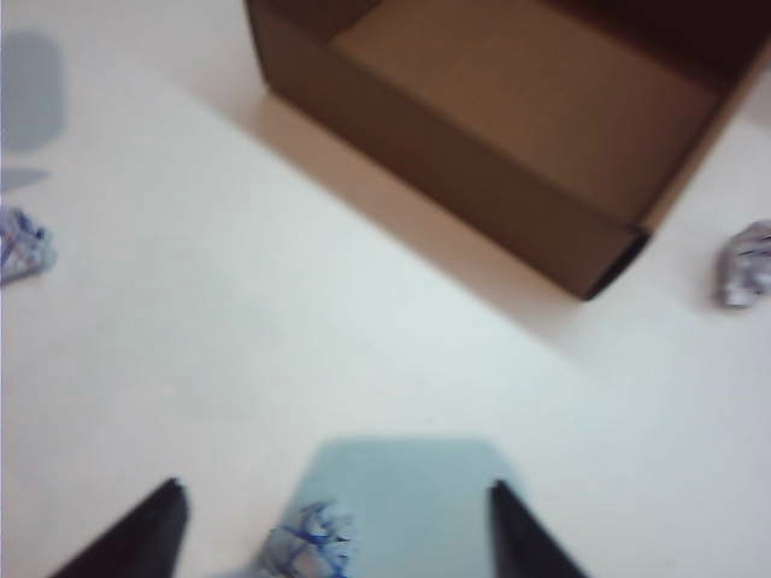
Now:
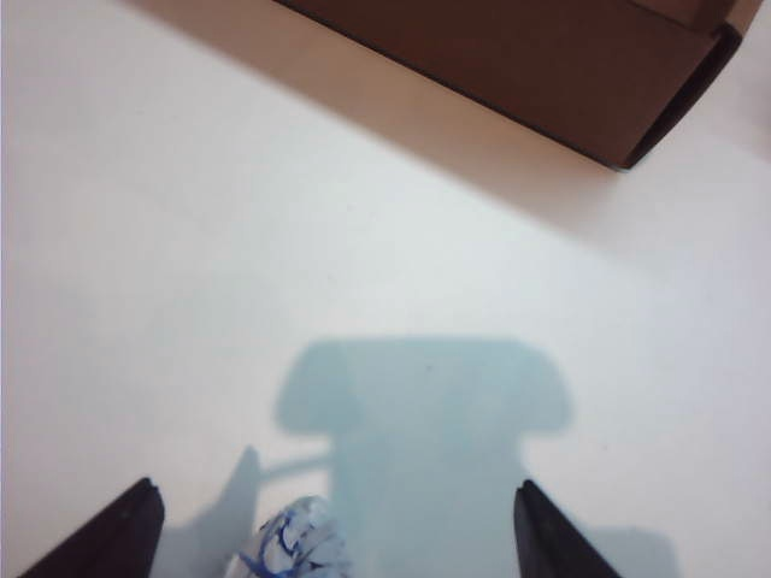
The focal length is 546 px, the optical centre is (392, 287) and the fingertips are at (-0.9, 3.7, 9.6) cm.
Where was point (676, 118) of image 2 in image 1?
[616, 275]
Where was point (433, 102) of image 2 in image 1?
[451, 228]
